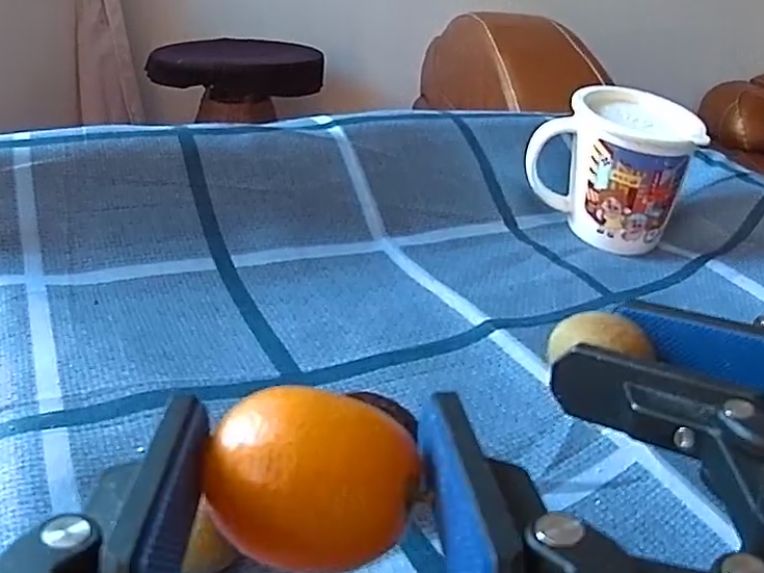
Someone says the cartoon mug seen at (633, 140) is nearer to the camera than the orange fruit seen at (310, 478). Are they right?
no

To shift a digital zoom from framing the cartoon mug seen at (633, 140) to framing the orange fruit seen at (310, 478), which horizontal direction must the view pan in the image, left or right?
left

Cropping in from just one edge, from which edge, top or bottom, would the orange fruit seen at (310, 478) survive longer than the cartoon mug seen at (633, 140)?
top

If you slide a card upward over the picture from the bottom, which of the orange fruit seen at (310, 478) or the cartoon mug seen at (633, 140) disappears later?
the cartoon mug

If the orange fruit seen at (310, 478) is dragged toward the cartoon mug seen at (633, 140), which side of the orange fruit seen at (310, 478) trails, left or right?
left

